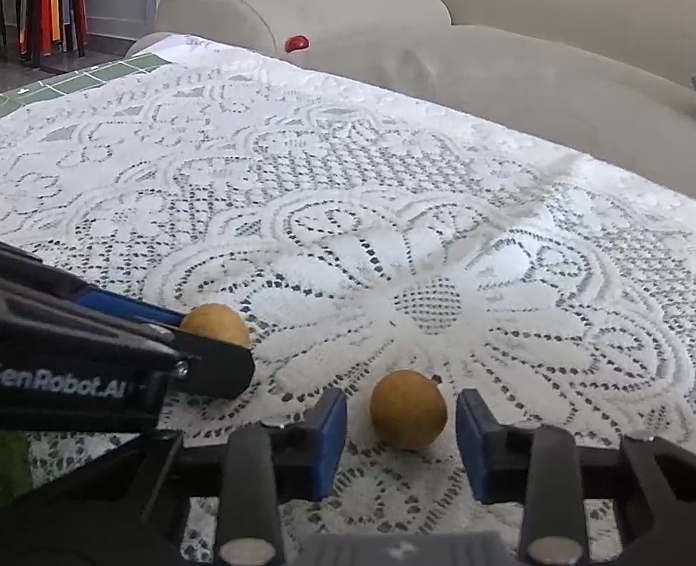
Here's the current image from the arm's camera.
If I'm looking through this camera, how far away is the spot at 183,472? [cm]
That's 8.8 cm.
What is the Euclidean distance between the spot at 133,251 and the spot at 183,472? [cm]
About 18.7 cm apart.
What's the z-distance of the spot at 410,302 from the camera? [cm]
Its depth is about 23.0 cm.
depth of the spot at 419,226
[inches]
Estimated at 11.2 in.
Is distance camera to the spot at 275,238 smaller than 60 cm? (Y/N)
Y
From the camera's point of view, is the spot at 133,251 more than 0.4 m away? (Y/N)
N
